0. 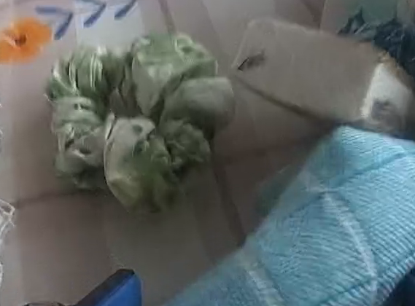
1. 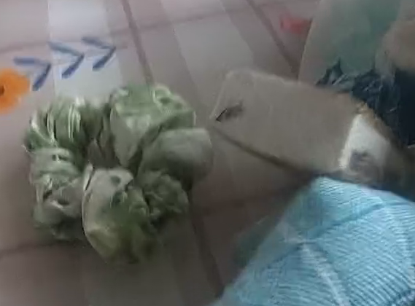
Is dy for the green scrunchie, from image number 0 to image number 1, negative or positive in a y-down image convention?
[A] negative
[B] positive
B
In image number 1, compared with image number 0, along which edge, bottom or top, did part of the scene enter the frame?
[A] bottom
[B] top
B
